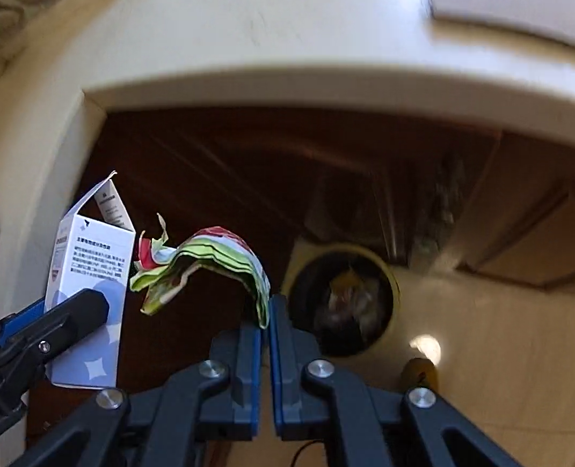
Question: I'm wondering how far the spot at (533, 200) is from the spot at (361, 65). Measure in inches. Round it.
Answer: Somewhere around 9 inches.

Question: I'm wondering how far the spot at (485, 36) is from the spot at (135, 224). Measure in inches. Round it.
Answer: Somewhere around 16 inches.

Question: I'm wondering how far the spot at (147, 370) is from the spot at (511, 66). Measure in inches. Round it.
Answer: Somewhere around 22 inches.

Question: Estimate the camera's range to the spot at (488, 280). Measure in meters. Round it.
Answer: Looks like 0.73 meters.

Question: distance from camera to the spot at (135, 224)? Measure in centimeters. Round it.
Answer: The depth is 38 centimeters.

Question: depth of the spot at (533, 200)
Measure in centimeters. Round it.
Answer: Roughly 24 centimeters from the viewpoint.

